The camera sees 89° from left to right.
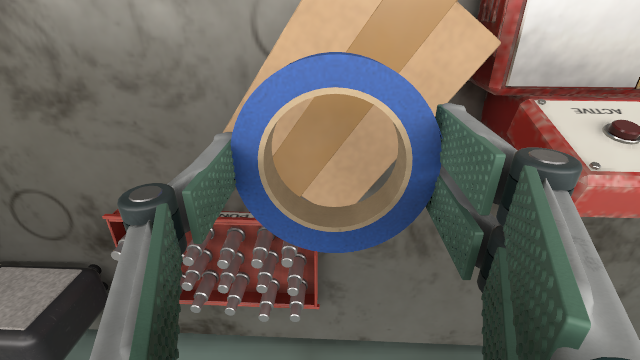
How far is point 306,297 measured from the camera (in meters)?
0.540

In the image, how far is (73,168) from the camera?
0.464m

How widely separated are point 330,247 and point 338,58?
0.106 metres

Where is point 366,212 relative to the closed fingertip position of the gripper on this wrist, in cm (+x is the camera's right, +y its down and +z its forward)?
(2.0, 2.6, 2.0)

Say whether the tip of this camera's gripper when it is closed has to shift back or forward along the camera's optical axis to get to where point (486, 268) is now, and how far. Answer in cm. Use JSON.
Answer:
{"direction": "back", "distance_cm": 4.2}

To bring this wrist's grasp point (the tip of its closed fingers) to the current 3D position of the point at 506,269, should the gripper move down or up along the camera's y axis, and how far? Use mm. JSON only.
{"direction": "down", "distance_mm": 37}

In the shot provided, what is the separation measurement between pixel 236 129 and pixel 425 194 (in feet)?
0.351

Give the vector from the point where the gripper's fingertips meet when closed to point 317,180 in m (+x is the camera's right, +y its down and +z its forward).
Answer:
(-0.010, 0.007, 0.155)

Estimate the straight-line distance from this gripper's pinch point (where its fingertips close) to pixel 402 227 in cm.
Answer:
5.4

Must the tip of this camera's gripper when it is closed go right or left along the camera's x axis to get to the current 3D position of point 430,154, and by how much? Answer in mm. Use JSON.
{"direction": "right", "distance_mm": 49}

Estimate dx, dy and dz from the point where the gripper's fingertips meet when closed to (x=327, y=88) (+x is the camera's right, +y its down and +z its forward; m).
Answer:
(-0.004, -0.038, -0.017)

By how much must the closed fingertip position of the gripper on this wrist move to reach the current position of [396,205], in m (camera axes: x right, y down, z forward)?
(0.035, 0.021, 0.007)

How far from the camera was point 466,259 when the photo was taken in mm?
139

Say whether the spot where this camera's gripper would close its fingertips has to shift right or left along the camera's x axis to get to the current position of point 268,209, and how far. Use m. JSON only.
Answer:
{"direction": "left", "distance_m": 0.037}

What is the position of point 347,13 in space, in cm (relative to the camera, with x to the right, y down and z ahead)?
(2.2, -13.2, 26.0)

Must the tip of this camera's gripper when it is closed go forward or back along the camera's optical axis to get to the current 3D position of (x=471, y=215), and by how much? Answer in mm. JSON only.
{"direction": "back", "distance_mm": 33}

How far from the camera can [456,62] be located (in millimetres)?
273

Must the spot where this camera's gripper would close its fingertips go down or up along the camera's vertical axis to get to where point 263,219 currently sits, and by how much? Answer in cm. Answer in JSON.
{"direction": "down", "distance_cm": 3.0}

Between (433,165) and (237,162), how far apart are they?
0.104m

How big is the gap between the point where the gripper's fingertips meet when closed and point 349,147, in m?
0.140
